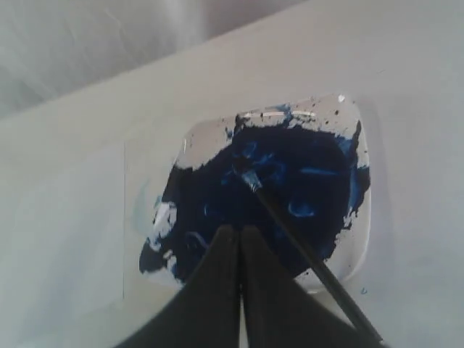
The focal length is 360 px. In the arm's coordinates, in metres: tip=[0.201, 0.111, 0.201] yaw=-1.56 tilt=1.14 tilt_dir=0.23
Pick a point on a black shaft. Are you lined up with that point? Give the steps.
Black shaft: pixel (346, 304)
Going straight down, the gripper lands: below the image
Error right in the image: about 0.012 m
Error up in the image: about 0.047 m
Image right, in the arm's axes = (cos(yaw), sin(yaw)) = (cos(-1.56), sin(-1.56)) = (0.011, -1.000)
Image up, in the arm's axes = (-sin(yaw), cos(yaw)) = (1.000, 0.011)
Move = error right * image right + error up * image up = 0.012 * (0.011, -1.000) + 0.047 * (1.000, 0.011) = (0.047, -0.011) m
New position = tip + move = (0.201, 0.111) + (0.047, -0.011) = (0.248, 0.100) m
Length of the move = sqrt(0.047^2 + (-0.011)^2) = 0.048 m
Lined up (within 0.02 m)? 0.048 >= 0.02, so no
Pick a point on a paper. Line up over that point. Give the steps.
Paper: pixel (61, 264)
Going straight down, the gripper lands: below the image
Error right in the image: about -0.339 m
Error up in the image: about 0.159 m
Image right, in the arm's axes = (cos(yaw), sin(yaw)) = (cos(-1.56), sin(-1.56)) = (0.011, -1.000)
Image up, in the arm's axes = (-sin(yaw), cos(yaw)) = (1.000, 0.011)
Move = error right * image right + error up * image up = -0.339 * (0.011, -1.000) + 0.159 * (1.000, 0.011) = (0.155, 0.341) m
New position = tip + move = (0.201, 0.111) + (0.155, 0.341) = (0.356, 0.452) m
Length of the move = sqrt(0.155^2 + 0.341^2) = 0.375 m
Lined up before the move (within 0.02 m)? 0.375 >= 0.02, so no
